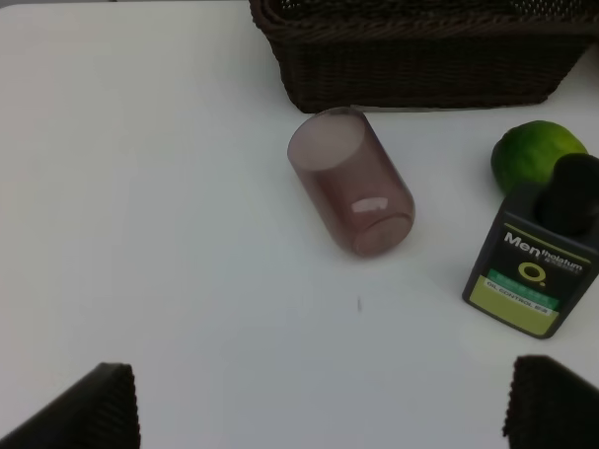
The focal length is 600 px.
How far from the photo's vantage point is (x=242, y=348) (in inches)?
15.70

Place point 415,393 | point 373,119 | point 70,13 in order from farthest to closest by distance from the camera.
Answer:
1. point 70,13
2. point 373,119
3. point 415,393

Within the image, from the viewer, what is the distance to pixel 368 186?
15.92 inches

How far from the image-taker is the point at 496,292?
38.3 cm

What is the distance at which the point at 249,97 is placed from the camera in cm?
54.6

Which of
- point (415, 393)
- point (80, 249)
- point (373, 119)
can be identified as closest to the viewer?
point (415, 393)

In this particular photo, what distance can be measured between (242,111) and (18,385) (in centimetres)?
28.4

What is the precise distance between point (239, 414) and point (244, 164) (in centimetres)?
21.0

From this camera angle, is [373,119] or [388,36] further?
[373,119]

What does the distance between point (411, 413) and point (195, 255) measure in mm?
189

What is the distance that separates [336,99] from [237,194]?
124 millimetres

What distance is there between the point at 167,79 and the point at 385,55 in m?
0.21

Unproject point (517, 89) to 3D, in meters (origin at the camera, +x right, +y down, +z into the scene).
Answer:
(0.187, -0.116, 0.516)

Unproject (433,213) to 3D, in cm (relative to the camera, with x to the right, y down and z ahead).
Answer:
(10.5, -0.9, 46.9)

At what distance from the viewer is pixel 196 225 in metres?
0.46

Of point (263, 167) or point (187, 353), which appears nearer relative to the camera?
point (187, 353)

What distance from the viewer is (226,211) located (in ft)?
1.53

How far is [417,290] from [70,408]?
350mm

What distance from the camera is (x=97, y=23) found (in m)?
0.61

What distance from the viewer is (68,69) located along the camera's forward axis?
0.56m

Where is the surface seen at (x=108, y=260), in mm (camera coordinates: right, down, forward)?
(-140, 26, 440)

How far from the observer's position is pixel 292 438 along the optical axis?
36.4 cm

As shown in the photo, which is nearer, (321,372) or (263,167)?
(321,372)
